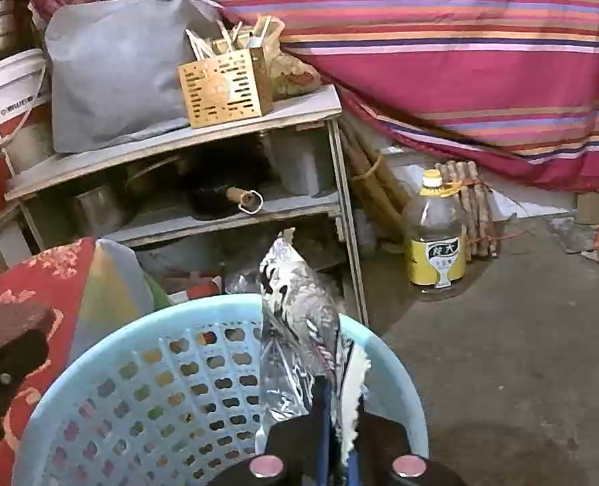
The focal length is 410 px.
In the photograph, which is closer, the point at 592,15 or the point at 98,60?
the point at 98,60

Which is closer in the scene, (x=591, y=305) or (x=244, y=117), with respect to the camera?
(x=244, y=117)

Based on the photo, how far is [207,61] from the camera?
697mm

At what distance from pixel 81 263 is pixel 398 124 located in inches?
35.42

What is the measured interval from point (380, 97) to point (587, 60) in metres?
0.664

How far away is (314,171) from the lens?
0.804 metres

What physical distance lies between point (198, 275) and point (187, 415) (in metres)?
0.751

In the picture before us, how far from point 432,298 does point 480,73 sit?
2.068 feet

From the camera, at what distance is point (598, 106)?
1.004 meters

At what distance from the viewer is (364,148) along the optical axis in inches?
41.19

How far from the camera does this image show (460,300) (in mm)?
1021

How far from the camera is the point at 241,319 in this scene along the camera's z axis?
30.7 centimetres

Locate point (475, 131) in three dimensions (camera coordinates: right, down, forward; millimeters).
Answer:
(487, -324, 1057)

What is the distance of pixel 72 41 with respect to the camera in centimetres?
75.1

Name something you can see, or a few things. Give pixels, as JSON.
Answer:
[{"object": "crumpled silver snack wrapper", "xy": [296, 321]}]

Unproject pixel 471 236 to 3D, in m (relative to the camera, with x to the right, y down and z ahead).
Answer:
(0.469, -0.024, 1.063)

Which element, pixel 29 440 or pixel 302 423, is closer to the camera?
pixel 302 423

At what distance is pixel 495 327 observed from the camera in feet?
2.975
